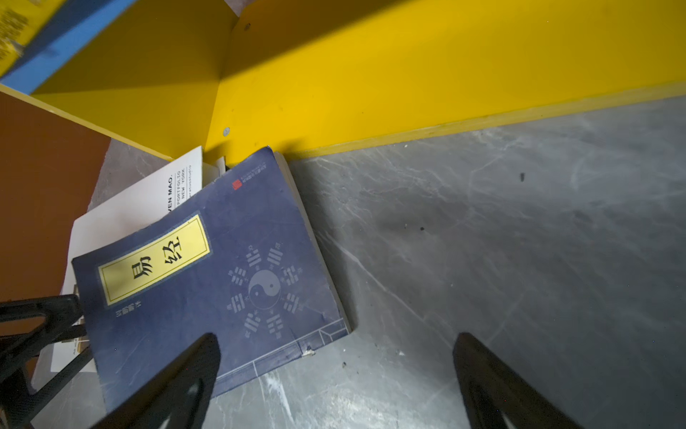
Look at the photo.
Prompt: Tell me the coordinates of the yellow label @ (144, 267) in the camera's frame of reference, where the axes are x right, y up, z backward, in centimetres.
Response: -15.1, -4.4, -19.0

